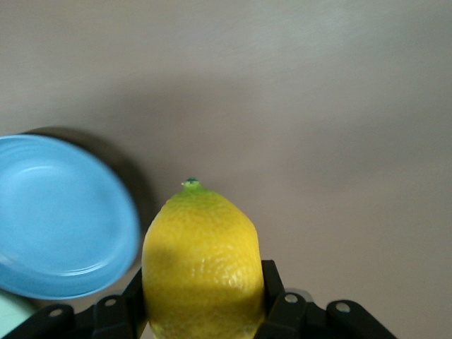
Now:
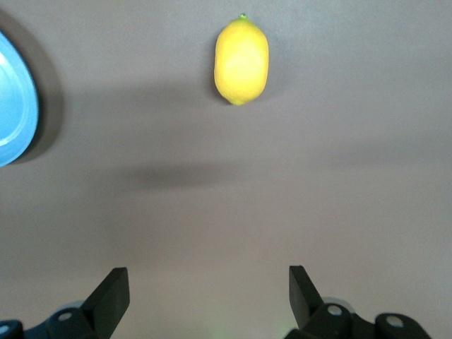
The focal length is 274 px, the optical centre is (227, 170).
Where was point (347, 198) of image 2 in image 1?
out of view
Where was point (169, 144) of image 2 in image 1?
[273, 240]
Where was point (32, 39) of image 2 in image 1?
[128, 158]
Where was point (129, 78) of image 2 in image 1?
[230, 182]
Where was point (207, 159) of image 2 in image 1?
[313, 249]
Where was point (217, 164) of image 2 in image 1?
[323, 253]
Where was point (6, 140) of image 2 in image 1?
[104, 260]
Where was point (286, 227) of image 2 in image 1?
[398, 305]
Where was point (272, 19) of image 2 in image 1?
[383, 103]
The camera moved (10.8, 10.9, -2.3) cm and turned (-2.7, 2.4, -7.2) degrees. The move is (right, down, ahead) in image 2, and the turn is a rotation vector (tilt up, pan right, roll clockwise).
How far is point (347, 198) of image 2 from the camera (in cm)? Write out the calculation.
Match in image 1: out of view, so can't triangulate
Estimated depth ~ 40.3 cm
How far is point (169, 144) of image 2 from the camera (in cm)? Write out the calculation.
Match in image 1: (273, 240)
Lens distortion: small
With the camera's turn undone = (273, 240) rotated by (2.7, -2.4, 7.2) degrees = (253, 230)
Disparity in y = 230 - 144 = 86 px
Pixels from centre = 230 - 170 = 60 px
Depth = (focal length * move down - pixels from centre * move ahead) / disparity = (274 * 10.9 - 60 * (-2.3)) / 86 = (2986.6 - (-138)) / 86 = 3124.6 / 86 = 36.3 cm
